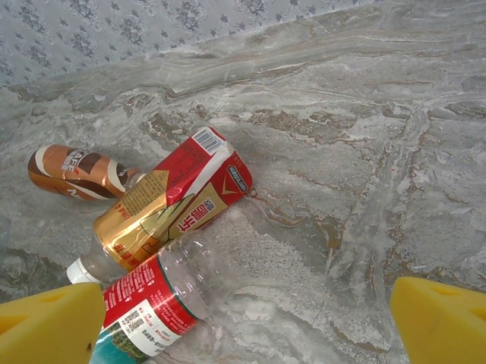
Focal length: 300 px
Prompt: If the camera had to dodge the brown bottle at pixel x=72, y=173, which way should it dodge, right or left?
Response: Right.

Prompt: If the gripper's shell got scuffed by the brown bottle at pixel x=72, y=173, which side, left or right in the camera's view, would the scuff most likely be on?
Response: Left.

